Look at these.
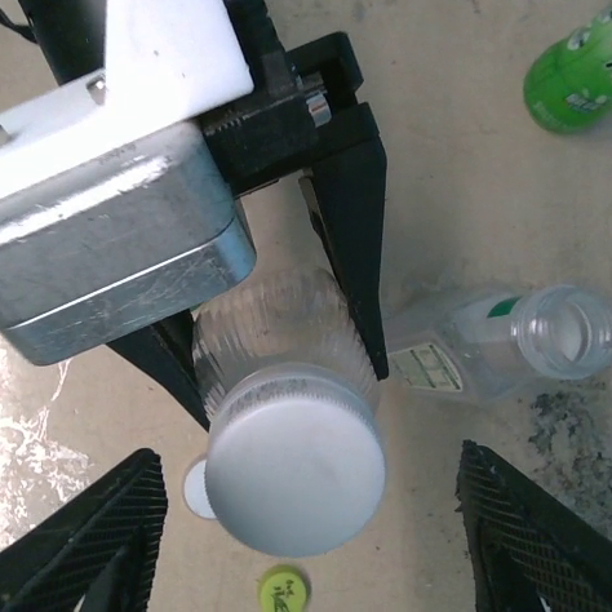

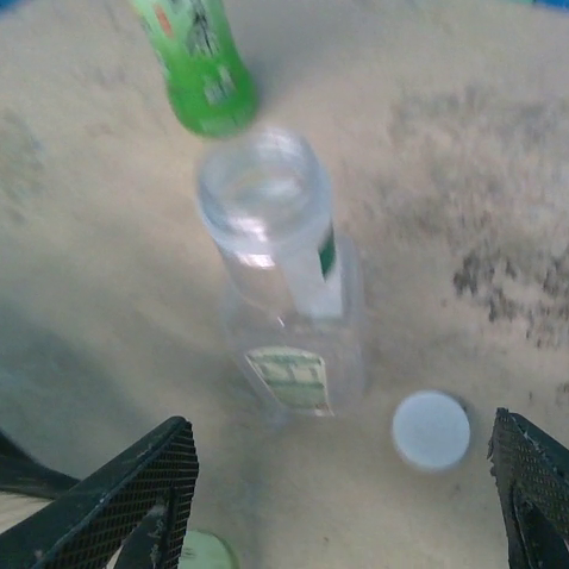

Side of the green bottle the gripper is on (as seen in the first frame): left
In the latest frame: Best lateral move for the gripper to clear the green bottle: right.
